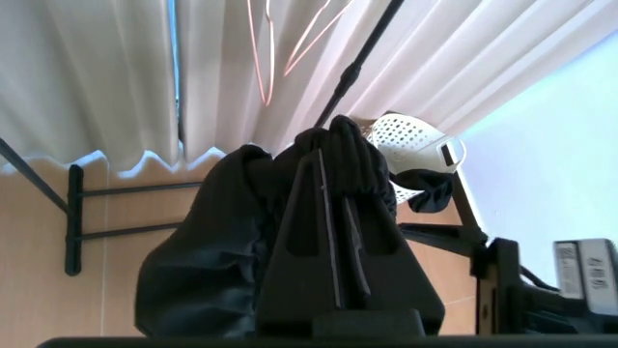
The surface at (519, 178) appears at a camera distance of one hundred forty-three centimetres.
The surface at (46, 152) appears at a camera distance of one hundred fourteen centimetres.
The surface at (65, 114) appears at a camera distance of ninety-nine centimetres.
